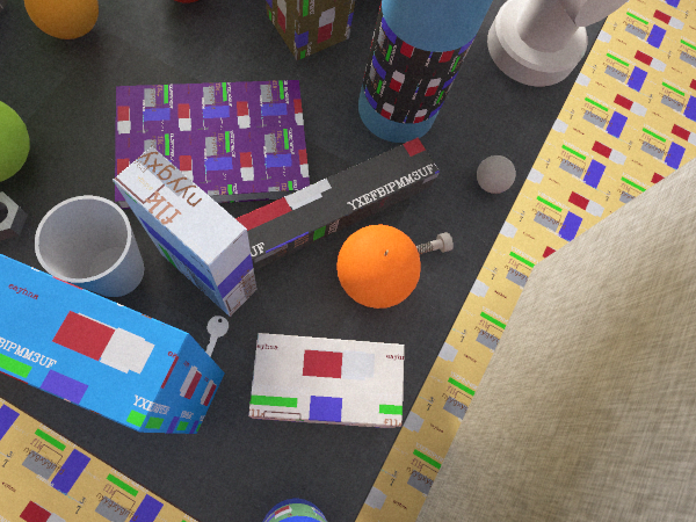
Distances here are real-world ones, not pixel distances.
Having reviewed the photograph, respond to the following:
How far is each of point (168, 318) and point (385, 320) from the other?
0.208m

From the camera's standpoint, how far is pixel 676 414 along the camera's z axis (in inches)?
23.09

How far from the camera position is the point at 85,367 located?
1.009ft

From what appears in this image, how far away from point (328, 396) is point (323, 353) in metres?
0.034

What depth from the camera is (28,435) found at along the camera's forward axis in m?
1.192

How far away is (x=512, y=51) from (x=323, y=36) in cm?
21.2

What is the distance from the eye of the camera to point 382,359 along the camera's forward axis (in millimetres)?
466

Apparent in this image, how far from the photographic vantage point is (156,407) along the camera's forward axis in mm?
315

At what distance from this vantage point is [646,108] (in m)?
1.622

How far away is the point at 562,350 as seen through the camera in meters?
0.965

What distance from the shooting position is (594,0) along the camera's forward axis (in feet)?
1.726

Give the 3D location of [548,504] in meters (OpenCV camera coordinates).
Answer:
(0.258, 0.313, 0.737)

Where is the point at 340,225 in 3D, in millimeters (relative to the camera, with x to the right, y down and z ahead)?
(-8, -35, 562)

